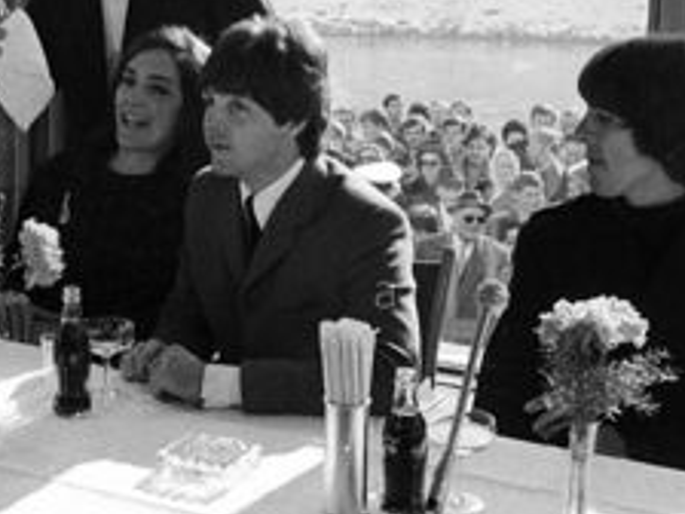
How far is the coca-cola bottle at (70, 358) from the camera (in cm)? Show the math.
Edge pixels: (72, 284), (72, 416)
Real span ≈ 20.1 cm
Apparent span = 416 - 284 = 132 px
Focal length ≈ 1430 px
Distance from the camera = focal length × real span / apparent span = 1430 × 20.1 / 132 = 217.8 cm
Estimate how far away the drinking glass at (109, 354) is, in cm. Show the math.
Edge pixels: (108, 317), (111, 400)
Real span ≈ 12.7 cm
Apparent span = √((111 - 108)² + (400 - 317)²) = 83 px
Distance from the camera = focal length × real span / apparent span = 1430 × 12.7 / 83 = 218.8 cm
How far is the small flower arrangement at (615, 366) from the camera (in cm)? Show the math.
Edge pixels: (539, 372), (677, 373)
Real span ≈ 14.8 cm
Apparent span = √((677 - 539)² + (373 - 372)²) = 138 px
Distance from the camera = focal length × real span / apparent span = 1430 × 14.8 / 138 = 153.4 cm
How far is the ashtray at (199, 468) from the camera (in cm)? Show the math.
Edge pixels: (137, 487), (261, 449)
Real span ≈ 17.5 cm
Apparent span = √((261 - 137)² + (487 - 449)²) = 130 px
Distance from the camera = focal length × real span / apparent span = 1430 × 17.5 / 130 = 192.5 cm
